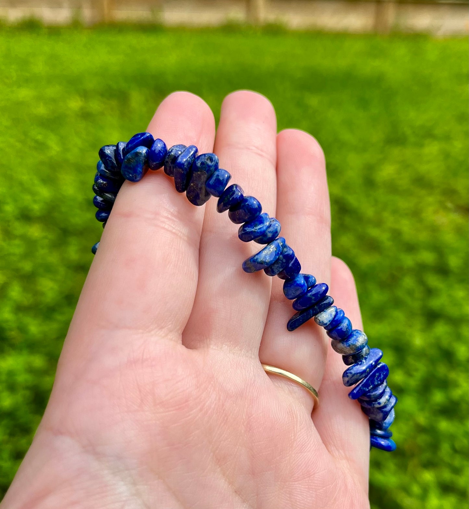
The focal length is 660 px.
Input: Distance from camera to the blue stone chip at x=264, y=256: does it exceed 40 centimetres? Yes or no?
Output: No
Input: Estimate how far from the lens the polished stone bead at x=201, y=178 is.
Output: From where the picture was taken, the polished stone bead at x=201, y=178 is about 17.5 centimetres away.
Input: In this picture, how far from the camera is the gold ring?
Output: In this image, the depth of the gold ring is roughly 19.1 centimetres.
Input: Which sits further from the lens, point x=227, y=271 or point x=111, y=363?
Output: Between point x=111, y=363 and point x=227, y=271, the object deeper in the scene is point x=227, y=271.
